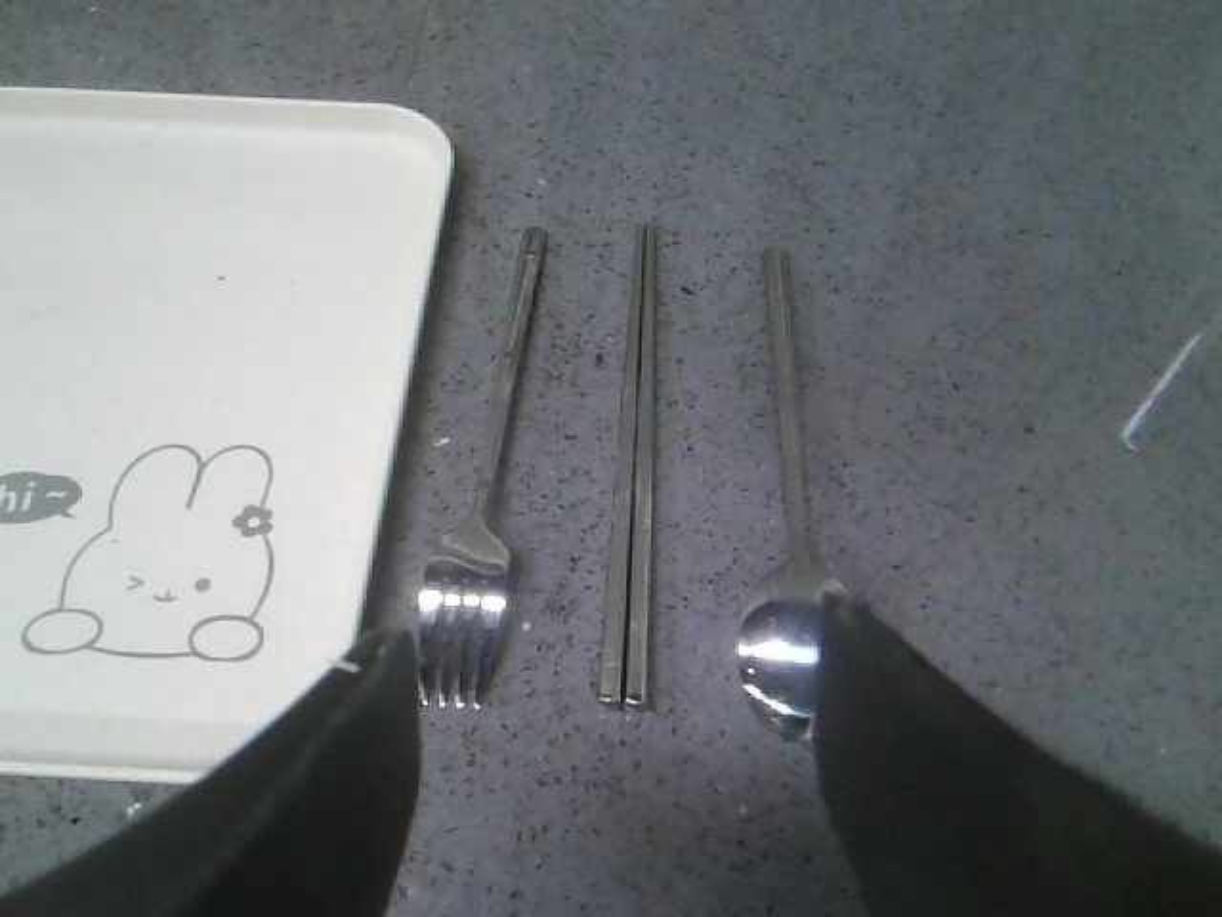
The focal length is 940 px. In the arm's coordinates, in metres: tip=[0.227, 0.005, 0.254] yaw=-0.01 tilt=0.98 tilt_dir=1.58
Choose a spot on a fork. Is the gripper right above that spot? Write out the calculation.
Fork: pixel (464, 591)
Where the gripper would land: (648, 904)
Offset right in the picture ≈ -0.051 m
Offset up in the picture ≈ 0.082 m
Picture right, in the arm's axes = (cos(yaw), sin(yaw)) = (cos(-0.01), sin(-0.01)) = (1.000, -0.010)
Picture up, in the arm's axes = (-sin(yaw), cos(yaw)) = (0.010, 1.000)
Move = offset right × picture right + offset up × picture up = -0.051 × (1.000, -0.010) + 0.082 × (0.010, 1.000) = (-0.050, 0.083) m
Target = tip + move = (0.227, 0.005) + (-0.050, 0.083) = (0.177, 0.088) m
Distance to move = √((-0.050)² + 0.083²) = 0.097 m
Lined up (within 0.02 m)? 0.097 ≥ 0.02, so no
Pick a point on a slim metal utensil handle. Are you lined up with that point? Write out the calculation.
Slim metal utensil handle: pixel (778, 277)
Where the gripper would land: (648, 904)
Offset right in the picture ≈ 0.055 m
Offset up in the picture ≈ 0.207 m
Picture right, in the arm's axes = (cos(yaw), sin(yaw)) = (cos(-0.01), sin(-0.01)) = (1.000, -0.010)
Picture up, in the arm's axes = (-sin(yaw), cos(yaw)) = (0.010, 1.000)
Move = offset right × picture right + offset up × picture up = 0.055 × (1.000, -0.010) + 0.207 × (0.010, 1.000) = (0.057, 0.206) m
Target = tip + move = (0.227, 0.005) + (0.057, 0.206) = (0.284, 0.211) m
Distance to move = √(0.057² + 0.206²) = 0.214 m
Lined up (within 0.02 m)? 0.214 ≥ 0.02, so no
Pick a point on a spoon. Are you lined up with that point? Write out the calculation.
Spoon: pixel (778, 635)
Where the gripper would land: (648, 904)
Offset right in the picture ≈ 0.040 m
Offset up in the picture ≈ 0.069 m
Picture right, in the arm's axes = (cos(yaw), sin(yaw)) = (cos(-0.01), sin(-0.01)) = (1.000, -0.010)
Picture up, in the arm's axes = (-sin(yaw), cos(yaw)) = (0.010, 1.000)
Move = offset right × picture right + offset up × picture up = 0.040 × (1.000, -0.010) + 0.069 × (0.010, 1.000) = (0.041, 0.069) m
Target = tip + move = (0.227, 0.005) + (0.041, 0.069) = (0.268, 0.074) m
Distance to move = √(0.041² + 0.069²) = 0.080 m
Lined up (within 0.02 m)? 0.080 ≥ 0.02, so no
